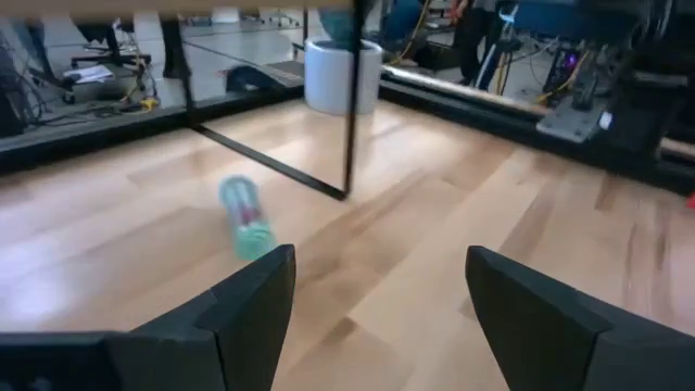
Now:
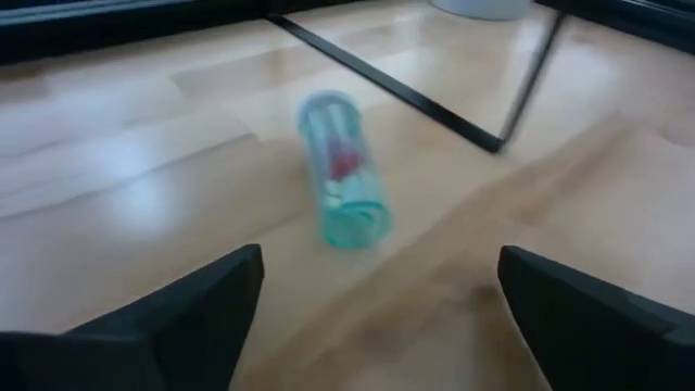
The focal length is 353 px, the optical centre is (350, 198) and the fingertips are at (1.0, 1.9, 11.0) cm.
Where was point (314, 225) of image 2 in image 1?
[233, 250]
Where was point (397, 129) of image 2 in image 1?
[281, 193]
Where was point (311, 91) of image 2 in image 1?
[224, 176]
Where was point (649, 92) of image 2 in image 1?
[444, 155]
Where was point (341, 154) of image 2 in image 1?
[246, 209]
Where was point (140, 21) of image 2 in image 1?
[93, 138]
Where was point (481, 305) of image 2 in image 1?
[328, 275]
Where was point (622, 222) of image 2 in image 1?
[408, 227]
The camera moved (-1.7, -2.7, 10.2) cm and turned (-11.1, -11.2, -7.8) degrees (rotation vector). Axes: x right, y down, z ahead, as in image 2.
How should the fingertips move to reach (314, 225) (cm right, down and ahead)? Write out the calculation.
In image 1: (233, 250)
Lens distortion: small
With the camera's turn undone = (233, 250) rotated by (11.1, 11.2, 7.8) degrees = (305, 169)
Disparity in y = 169 − 225 = -56 px
Pixels from centre = 169 − 198 = -29 px
Depth = (focal length × move down − pixels from centre × move ahead) ÷ disparity = (353 × (-2.7) − (-29) × 10.2) ÷ (-56) = (-953.1 − (-295.8)) ÷ (-56) = -657.3 ÷ (-56) = 11.7 cm
Right of the camera = (x − centre x) × depth ÷ focal length = (314 − 350) × 11.7 ÷ 353 = -1.2 cm
Down from the camera = (y − centre y) × depth ÷ focal length = (225 − 198) × 11.7 ÷ 353 = 0.9 cm
Offset = (right, down, depth) − fingertips = (-1.2, 0.9, 11.7) − (1.0, 1.9, 11.0) = (-2.2, -1.0, 0.7) cm
Between the fingers? maybe
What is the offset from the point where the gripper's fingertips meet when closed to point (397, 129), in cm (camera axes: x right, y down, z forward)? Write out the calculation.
In image 1: (281, 193)
Lens distortion: small
With the camera's turn undone = (281, 193) rotated by (11.1, 11.2, 7.8) degrees = (356, 120)
Disparity in x = 356 − 397 = -41 px
Pixels from centre = 356 − 350 = 6 px
Depth = (focal length × move right − pixels from centre × move ahead) ÷ disparity = (353 × (-1.7) − 6 × 10.2) ÷ (-41) = (-600.1 − 61.2) ÷ (-41) = -661.3 ÷ (-41) = 16.1 cm
Right of the camera = (x − centre x) × depth ÷ focal length = (397 − 350) × 16.1 ÷ 353 = 2.1 cm
Down from the camera = (y − centre y) × depth ÷ focal length = (129 − 198) × 16.1 ÷ 353 = -3.1 cm
Offset = (right, down, depth) − fingertips = (2.1, -3.1, 16.1) − (1.0, 1.9, 11.0) = (1.1, -5.0, 5.1) cm
Between the fingers? no
